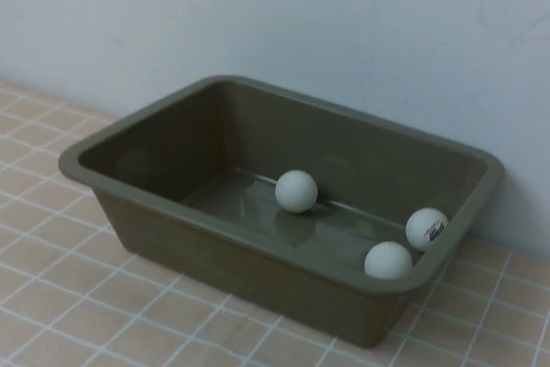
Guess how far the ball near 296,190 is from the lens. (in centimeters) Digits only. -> 61.7
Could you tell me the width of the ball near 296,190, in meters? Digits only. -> 0.039
